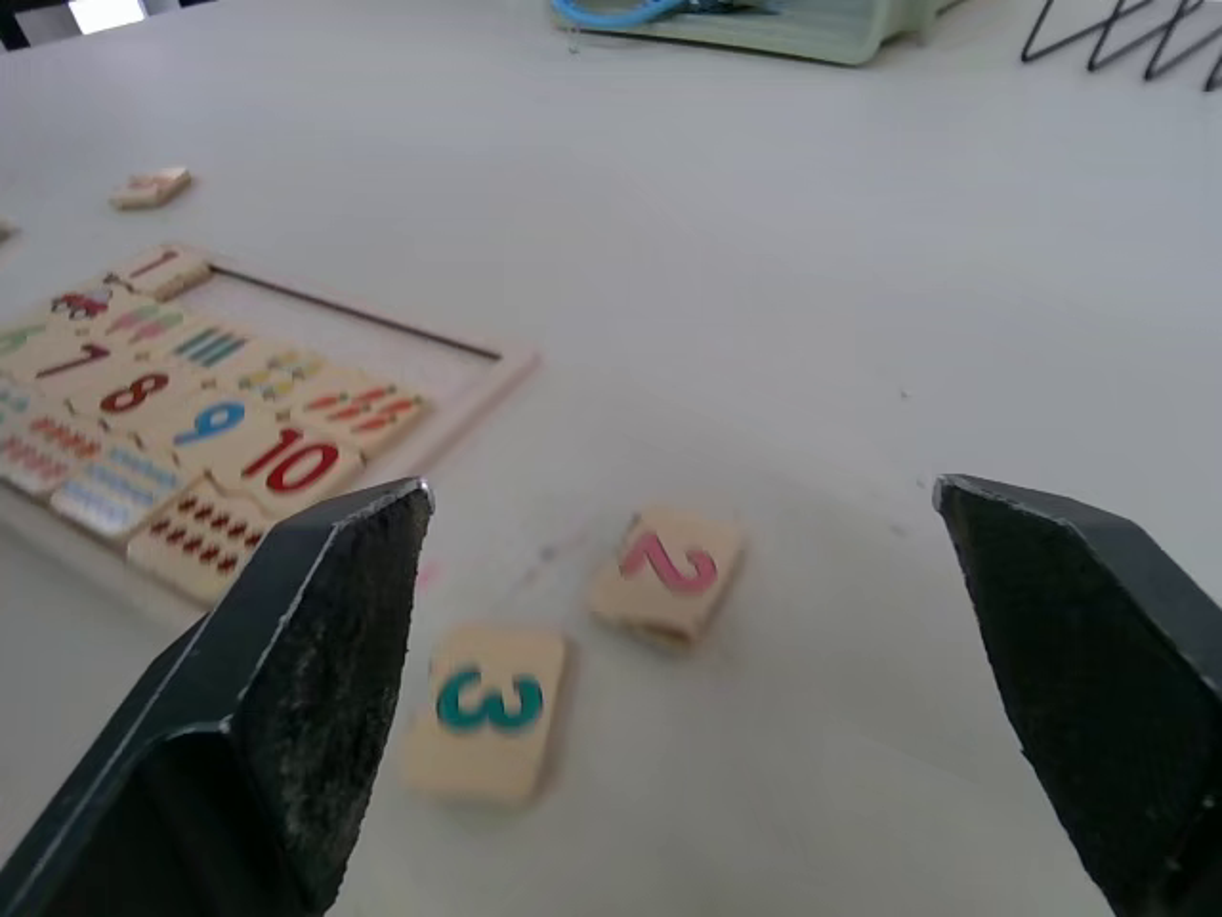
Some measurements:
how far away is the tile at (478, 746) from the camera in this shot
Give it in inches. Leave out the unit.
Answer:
5.6
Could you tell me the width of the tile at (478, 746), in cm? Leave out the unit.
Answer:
2.5
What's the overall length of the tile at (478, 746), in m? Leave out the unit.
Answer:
0.036
